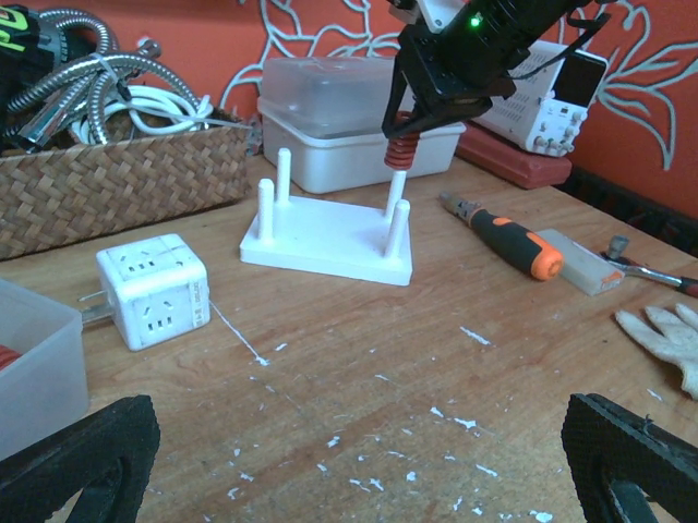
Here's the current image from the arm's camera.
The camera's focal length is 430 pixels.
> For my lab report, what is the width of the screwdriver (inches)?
1.4 inches.
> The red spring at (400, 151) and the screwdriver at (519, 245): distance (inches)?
6.1 inches.
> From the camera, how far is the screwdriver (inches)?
17.1 inches.
